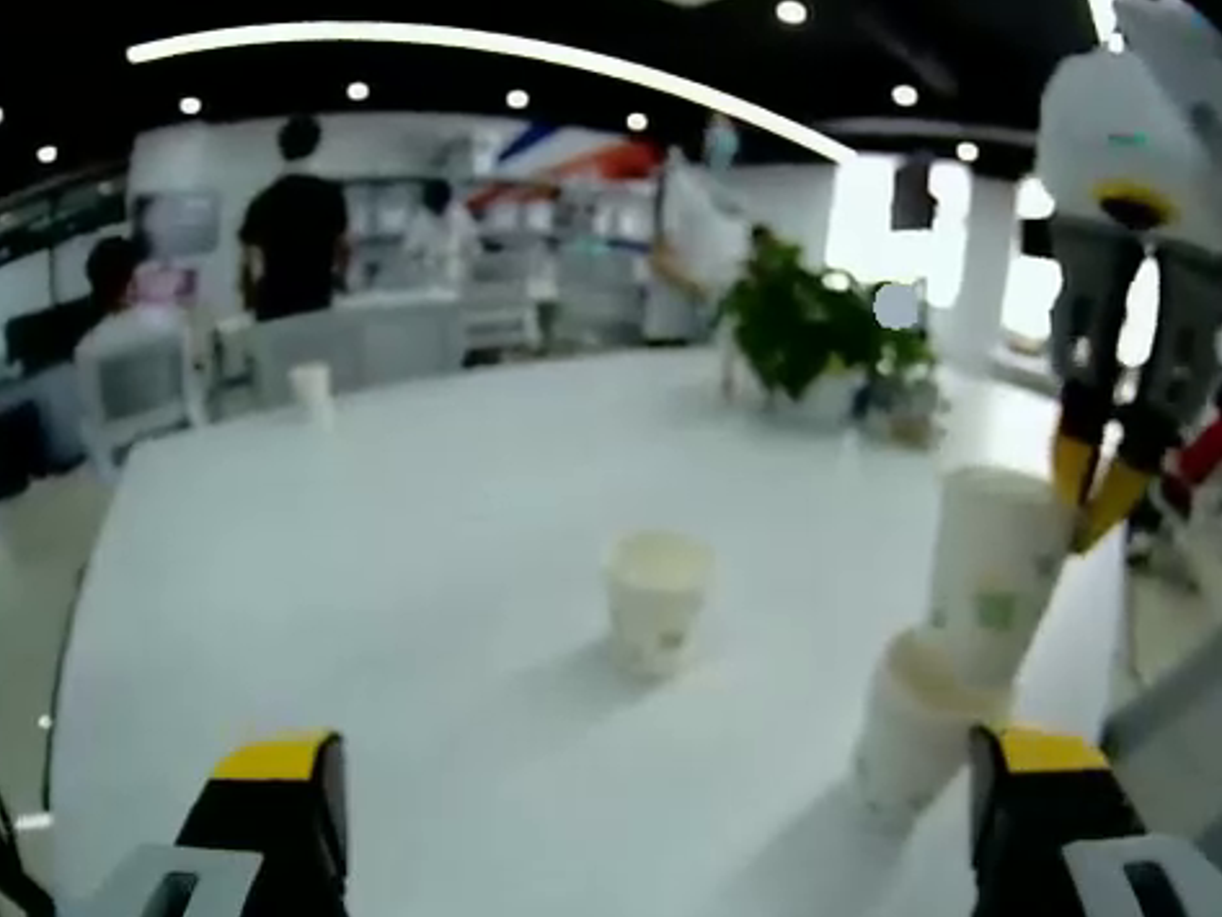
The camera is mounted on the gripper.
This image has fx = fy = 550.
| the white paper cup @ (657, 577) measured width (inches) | 2.2 |
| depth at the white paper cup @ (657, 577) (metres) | 0.341 |
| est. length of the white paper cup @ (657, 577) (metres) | 0.098 |
